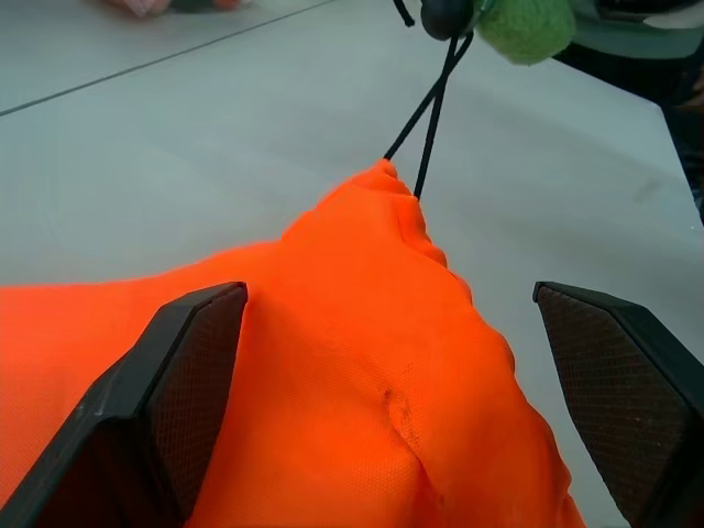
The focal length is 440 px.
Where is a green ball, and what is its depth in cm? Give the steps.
Position in the image: (529, 32)
Edges: (479, 32), (574, 32)
Size in pixels = 574 - 479 = 95 px
Actual size ~ 3.4 cm
Distance from the camera = focal length * actual size / size in pixels = 440 * 3.4 / 95 = 15.7 cm
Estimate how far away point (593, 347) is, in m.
0.080
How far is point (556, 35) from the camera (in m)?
0.150
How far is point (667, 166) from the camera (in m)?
0.403
